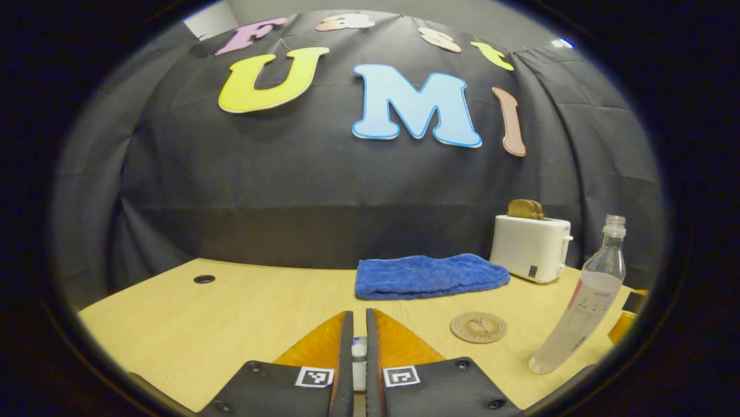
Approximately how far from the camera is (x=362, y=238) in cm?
53.0

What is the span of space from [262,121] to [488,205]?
73.2 cm

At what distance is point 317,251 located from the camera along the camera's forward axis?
0.52 m

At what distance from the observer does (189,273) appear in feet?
1.23

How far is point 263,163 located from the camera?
0.49 meters

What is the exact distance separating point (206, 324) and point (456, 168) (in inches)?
28.09

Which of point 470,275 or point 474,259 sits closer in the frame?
point 470,275

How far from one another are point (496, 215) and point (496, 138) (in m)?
0.29

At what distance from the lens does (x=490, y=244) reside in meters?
0.58

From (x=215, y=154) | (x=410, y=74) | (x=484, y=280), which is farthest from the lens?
(x=410, y=74)

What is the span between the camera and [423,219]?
0.54 metres

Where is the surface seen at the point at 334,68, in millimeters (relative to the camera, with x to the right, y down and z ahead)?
(-103, -523, 516)

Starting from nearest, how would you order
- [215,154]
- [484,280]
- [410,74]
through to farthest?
[484,280]
[215,154]
[410,74]

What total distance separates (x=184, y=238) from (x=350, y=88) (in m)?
0.76

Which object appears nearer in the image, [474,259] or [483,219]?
[474,259]

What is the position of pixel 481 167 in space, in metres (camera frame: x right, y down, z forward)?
(0.350, -0.149, 0.563)

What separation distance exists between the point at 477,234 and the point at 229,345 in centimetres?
67.4

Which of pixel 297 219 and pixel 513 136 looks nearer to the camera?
pixel 297 219

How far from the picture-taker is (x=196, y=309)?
9.14 inches

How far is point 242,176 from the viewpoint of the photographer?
480mm

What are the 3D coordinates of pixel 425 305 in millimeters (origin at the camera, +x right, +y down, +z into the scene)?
(112, 213, 349)

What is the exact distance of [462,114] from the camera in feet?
1.81

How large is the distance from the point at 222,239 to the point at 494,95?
3.662ft
